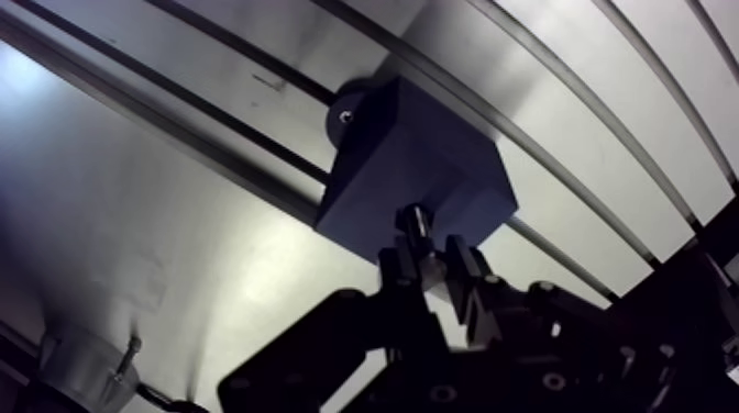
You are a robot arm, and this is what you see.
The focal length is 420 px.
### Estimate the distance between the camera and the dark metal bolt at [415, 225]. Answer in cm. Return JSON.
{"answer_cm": 19.1}

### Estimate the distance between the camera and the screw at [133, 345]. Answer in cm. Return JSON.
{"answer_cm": 41.5}

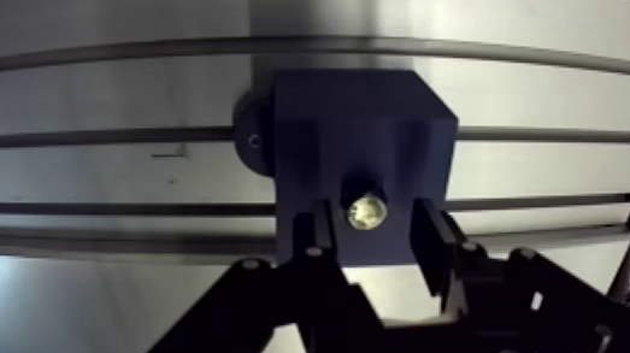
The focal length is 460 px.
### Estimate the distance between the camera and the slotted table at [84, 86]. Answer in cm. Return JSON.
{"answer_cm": 23.0}

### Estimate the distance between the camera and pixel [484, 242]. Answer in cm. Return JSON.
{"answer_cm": 29.9}

